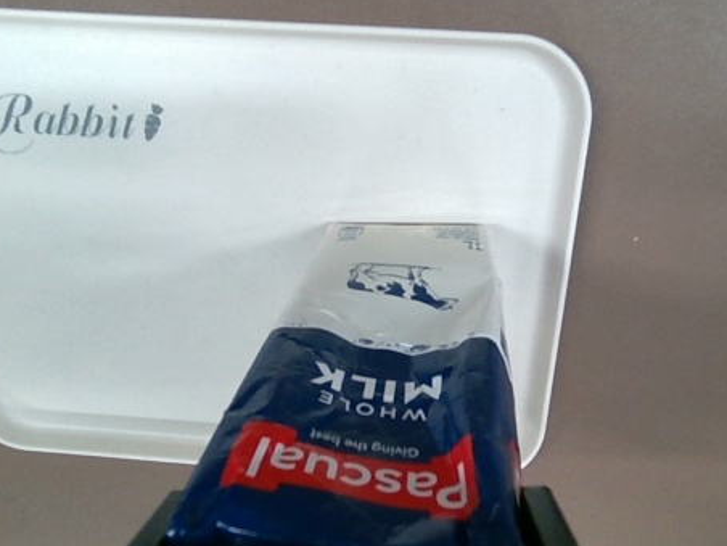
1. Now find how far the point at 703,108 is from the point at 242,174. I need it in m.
Around 0.208 m.
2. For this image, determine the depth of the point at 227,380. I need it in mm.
Around 327 mm.
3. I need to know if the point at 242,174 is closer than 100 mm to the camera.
No.
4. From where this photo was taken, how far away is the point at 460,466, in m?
Around 0.136 m.
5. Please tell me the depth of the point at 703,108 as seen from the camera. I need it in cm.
Around 26.3 cm.
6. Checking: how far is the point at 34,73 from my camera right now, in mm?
Around 285 mm.
